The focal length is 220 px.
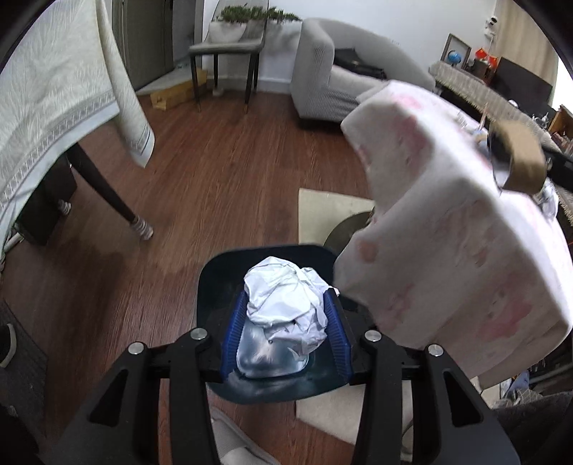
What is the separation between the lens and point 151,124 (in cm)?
102.3

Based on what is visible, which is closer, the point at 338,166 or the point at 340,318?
the point at 340,318

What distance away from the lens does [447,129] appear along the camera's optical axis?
16.5 centimetres

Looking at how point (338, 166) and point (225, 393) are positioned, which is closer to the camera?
point (225, 393)

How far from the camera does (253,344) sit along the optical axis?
0.480 meters

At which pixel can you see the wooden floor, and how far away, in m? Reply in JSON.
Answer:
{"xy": [221, 179], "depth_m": 0.803}

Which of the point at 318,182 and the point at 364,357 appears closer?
the point at 364,357

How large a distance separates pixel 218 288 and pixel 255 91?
1.552 metres

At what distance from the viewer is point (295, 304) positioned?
0.105m

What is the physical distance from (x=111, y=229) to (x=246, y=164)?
601 millimetres

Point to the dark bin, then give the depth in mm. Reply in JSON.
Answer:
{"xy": [211, 286], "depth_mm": 340}

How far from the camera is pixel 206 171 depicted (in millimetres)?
820

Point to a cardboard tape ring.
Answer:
[519, 161]

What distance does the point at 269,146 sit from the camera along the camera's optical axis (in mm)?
960

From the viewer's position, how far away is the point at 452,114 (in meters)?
0.240

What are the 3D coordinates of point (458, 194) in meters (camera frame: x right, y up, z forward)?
(0.128, 0.031, 0.122)

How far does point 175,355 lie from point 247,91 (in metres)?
1.321

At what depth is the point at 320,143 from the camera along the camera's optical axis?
1.031 meters

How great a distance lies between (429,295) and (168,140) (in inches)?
46.40

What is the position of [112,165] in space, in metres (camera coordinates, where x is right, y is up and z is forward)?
(-0.848, 0.351, 0.793)
